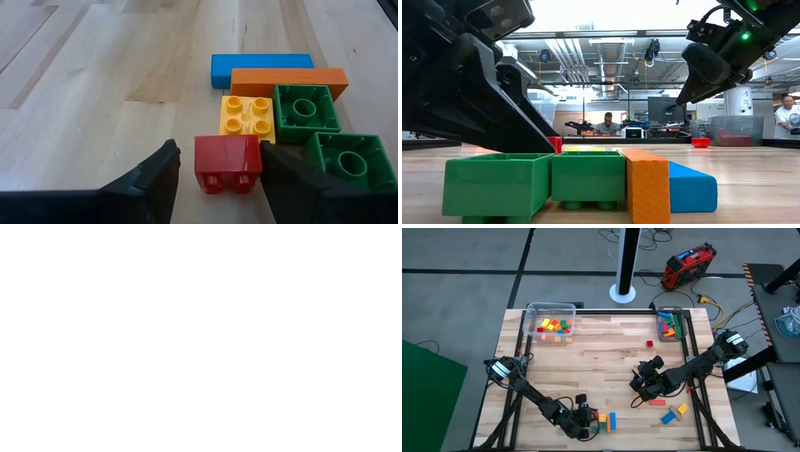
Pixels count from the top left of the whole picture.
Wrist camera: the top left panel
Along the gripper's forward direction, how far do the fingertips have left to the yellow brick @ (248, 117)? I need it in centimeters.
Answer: 1.6 cm
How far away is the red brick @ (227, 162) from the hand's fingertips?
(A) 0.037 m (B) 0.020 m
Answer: (B) 0.020 m
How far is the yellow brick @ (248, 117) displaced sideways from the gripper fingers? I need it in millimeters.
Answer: Right: 18 mm
